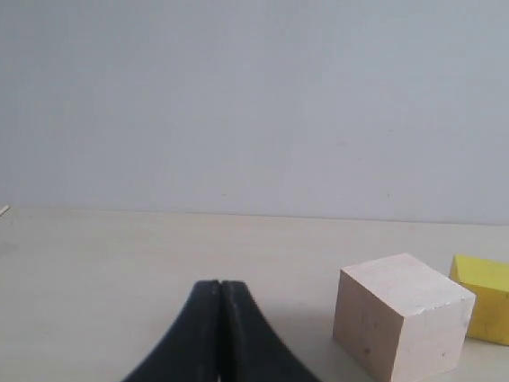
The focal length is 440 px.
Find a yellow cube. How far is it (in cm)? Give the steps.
Location: (485, 296)
Opposite edges: (479, 258), (479, 339)
Size in pixels = 339 - 258 = 81 px
Actual size: about 8.3 cm
Distance = focal length * actual size / size in pixels = 440 * 8.3 / 81 = 45.1 cm
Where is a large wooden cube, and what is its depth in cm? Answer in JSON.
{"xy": [400, 319], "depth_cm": 35.4}
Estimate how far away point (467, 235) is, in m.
0.659
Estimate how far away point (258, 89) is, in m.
0.638
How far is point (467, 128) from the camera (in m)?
0.646
